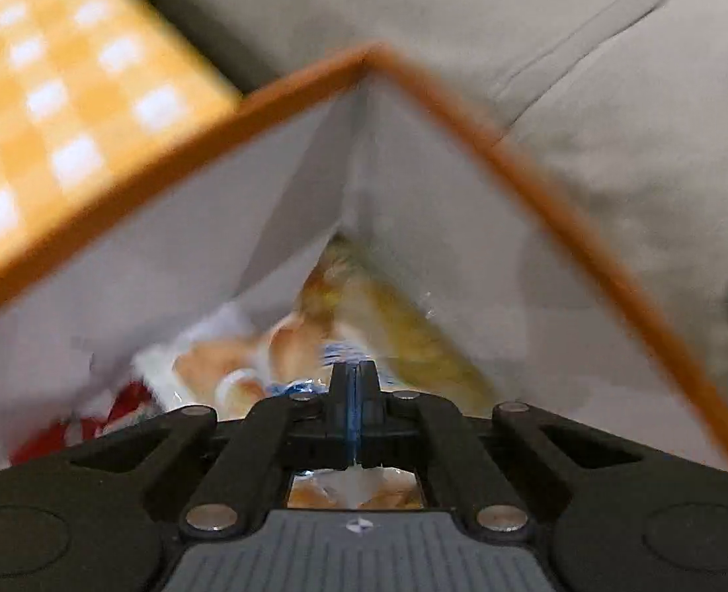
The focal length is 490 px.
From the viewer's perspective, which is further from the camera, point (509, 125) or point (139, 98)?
point (509, 125)

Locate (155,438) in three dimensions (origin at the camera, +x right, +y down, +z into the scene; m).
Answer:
(-0.040, 0.028, 0.086)

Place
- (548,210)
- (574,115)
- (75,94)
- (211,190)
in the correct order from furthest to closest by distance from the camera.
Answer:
(574,115) → (75,94) → (211,190) → (548,210)

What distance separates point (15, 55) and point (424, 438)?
0.348 m

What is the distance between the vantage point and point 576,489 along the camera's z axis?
6.6 cm

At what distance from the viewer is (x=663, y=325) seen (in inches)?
4.46

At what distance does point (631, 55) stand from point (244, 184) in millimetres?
349

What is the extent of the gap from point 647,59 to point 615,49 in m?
0.030

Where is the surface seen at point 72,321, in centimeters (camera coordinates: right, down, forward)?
(-9.5, 1.0, 14.0)

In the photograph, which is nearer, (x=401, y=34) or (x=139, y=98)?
(x=139, y=98)

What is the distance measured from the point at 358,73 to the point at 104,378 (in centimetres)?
14.8

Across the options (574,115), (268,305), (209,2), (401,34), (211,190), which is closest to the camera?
(211,190)

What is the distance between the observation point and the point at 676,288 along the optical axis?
313 mm

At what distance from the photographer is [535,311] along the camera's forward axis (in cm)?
15.7

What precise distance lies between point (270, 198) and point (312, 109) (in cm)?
3.9

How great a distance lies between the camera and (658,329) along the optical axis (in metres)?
0.114

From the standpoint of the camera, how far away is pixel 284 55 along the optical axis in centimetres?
46.4

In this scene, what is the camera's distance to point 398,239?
7.88 inches

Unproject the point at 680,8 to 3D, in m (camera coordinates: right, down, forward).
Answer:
(0.324, -0.283, 0.358)

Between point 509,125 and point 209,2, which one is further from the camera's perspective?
point 209,2

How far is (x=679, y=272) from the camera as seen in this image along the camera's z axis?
308 millimetres

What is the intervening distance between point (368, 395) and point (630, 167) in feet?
0.970

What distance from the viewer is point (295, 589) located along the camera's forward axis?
51 mm
